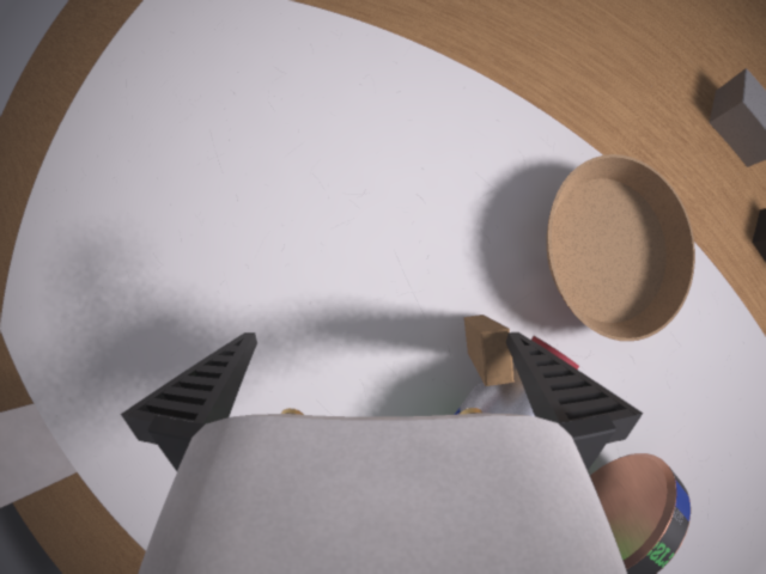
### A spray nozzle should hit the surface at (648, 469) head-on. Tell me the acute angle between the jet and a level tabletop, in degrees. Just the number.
0

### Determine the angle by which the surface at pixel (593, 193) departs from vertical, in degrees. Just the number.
90

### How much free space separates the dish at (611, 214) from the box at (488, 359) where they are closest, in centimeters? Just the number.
3.8

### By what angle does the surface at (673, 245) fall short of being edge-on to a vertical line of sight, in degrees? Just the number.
18

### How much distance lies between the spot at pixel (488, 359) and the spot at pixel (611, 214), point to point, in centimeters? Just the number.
12.9

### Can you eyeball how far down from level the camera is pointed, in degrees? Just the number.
82

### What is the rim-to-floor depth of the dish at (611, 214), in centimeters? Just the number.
2.1

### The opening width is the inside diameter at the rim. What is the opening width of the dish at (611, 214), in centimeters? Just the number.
10.0

